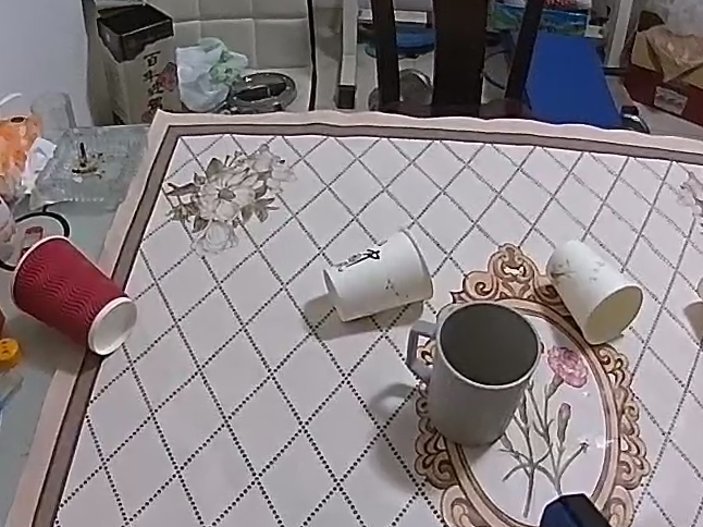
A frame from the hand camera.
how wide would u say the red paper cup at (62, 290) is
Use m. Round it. Approximately 0.07 meters.
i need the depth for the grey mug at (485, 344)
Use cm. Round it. Approximately 52 centimeters.
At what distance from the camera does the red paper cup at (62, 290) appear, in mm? Approximately 611 millimeters.
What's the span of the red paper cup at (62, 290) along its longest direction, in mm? Approximately 130 millimeters.
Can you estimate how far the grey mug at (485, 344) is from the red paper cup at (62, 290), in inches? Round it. Approximately 15 inches.
